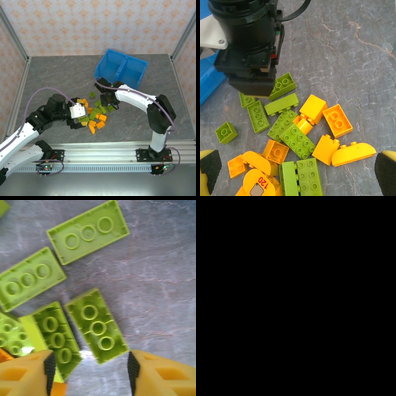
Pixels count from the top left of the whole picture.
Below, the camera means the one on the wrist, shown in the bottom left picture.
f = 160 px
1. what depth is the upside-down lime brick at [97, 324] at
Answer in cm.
About 14.5cm
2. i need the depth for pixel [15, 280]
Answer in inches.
About 5.6in
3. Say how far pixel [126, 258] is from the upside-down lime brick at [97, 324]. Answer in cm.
About 6.8cm
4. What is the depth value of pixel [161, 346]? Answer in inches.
About 6.7in
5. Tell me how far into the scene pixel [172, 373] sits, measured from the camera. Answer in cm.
About 7.2cm
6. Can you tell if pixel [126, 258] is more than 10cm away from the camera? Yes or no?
Yes
